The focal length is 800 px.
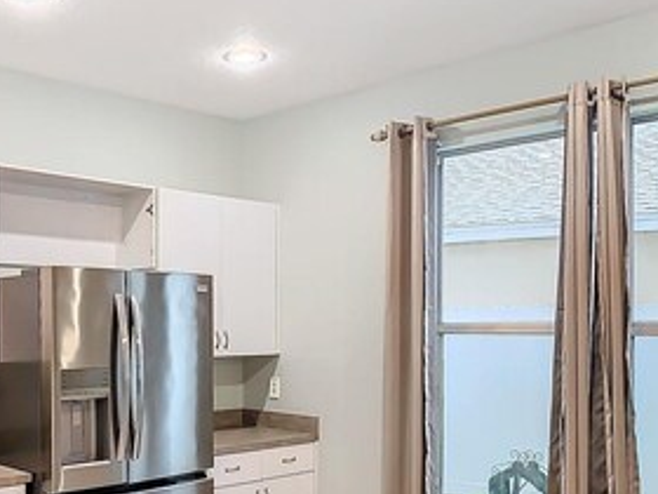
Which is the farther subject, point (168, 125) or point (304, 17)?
point (168, 125)

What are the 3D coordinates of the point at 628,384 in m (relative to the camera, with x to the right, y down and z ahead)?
(1.20, 0.58, 3.45)

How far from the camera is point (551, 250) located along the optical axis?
3939mm

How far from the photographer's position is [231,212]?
4599 millimetres

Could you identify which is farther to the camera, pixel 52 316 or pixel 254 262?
pixel 254 262

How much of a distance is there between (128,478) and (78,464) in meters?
0.26

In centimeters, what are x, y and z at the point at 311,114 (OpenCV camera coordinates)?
(-13, -75, 482)

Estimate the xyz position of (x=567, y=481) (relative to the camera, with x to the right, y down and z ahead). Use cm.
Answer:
(100, 100, 349)

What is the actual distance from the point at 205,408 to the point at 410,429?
3.43ft

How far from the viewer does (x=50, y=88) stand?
13.5 feet

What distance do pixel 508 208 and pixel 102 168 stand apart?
83.2 inches

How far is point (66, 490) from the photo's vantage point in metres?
3.16

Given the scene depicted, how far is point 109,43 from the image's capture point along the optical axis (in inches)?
144

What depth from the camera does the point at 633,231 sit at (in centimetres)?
363

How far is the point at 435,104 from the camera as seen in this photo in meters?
4.28

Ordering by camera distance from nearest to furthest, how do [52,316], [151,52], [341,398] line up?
[52,316] < [151,52] < [341,398]

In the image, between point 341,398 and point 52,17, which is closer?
point 52,17

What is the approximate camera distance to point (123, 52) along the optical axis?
379cm

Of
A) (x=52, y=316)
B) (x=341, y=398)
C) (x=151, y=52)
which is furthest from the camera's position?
(x=341, y=398)

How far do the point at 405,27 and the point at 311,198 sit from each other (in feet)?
4.33

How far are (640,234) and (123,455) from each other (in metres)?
2.40

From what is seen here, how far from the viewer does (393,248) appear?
422 cm

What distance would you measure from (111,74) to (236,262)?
122 cm
